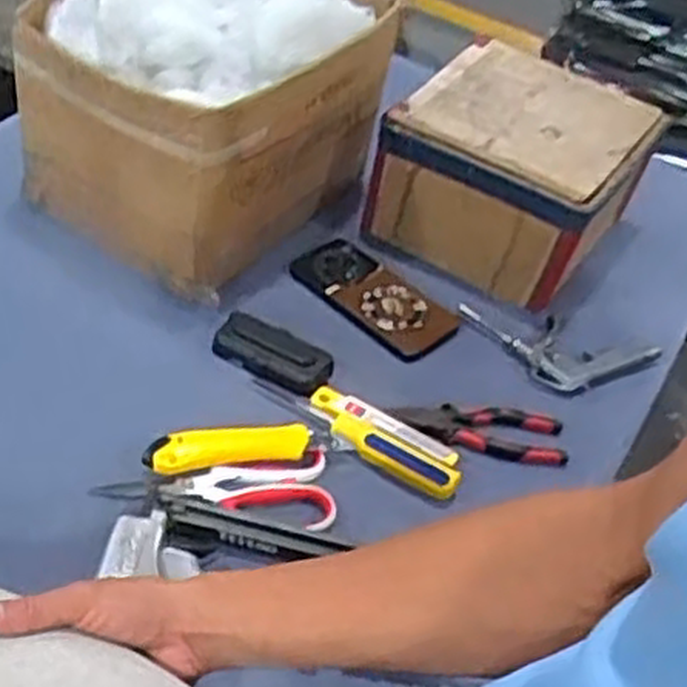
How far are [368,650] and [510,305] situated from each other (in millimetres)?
552

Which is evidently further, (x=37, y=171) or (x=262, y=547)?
(x=37, y=171)

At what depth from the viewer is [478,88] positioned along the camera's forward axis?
1.02 metres

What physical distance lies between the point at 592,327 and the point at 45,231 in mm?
552

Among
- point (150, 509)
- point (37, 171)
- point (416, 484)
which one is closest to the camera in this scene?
point (150, 509)

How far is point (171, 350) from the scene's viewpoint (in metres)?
0.86

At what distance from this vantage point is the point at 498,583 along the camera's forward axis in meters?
0.46

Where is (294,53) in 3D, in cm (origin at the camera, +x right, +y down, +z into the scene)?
(-4.8, -25.2, 88.8)

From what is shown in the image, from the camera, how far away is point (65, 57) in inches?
32.66

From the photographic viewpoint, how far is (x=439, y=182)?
97.1 centimetres

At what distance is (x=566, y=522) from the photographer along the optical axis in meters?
0.45

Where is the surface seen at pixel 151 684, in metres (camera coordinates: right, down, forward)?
(-0.099, 0.177, 0.462)

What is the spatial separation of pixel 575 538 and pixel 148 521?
0.34 m

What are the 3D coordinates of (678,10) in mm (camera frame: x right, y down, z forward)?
(614, -611, 2035)

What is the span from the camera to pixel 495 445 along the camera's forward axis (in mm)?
838

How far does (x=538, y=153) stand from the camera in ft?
3.13

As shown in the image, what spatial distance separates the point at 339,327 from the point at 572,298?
0.25m

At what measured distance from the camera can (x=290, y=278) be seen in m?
0.96

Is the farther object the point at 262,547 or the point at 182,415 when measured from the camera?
the point at 182,415

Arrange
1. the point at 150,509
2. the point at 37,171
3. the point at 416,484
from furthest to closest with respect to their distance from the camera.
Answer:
the point at 37,171 → the point at 416,484 → the point at 150,509

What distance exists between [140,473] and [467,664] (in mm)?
367

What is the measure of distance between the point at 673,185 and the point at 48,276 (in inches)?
27.68

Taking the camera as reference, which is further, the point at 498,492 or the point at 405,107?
the point at 405,107
